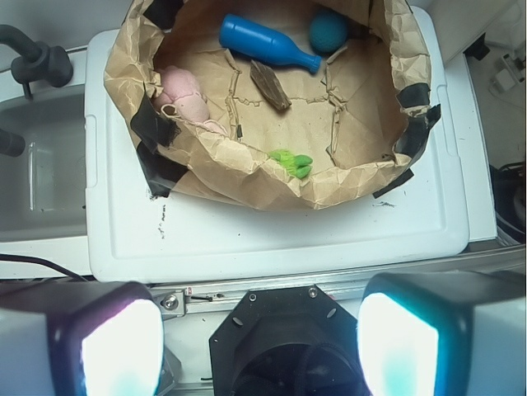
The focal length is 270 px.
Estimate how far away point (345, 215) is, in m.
0.288
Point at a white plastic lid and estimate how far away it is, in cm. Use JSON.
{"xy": [247, 238], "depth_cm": 28.8}
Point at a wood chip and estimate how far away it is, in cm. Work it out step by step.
Position in the image: (270, 85)
Edges: (259, 91), (278, 79)
Span in the image = √((278 - 259)² + (91 - 79)²) = 22 px
True span ≈ 2.5 cm
Depth = focal length × true span / span in the image = 270 × 2.5 / 22 = 30.7 cm
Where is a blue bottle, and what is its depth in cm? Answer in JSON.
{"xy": [265, 43], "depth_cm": 27.6}
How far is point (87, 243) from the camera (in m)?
0.292
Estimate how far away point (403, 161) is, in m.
0.174
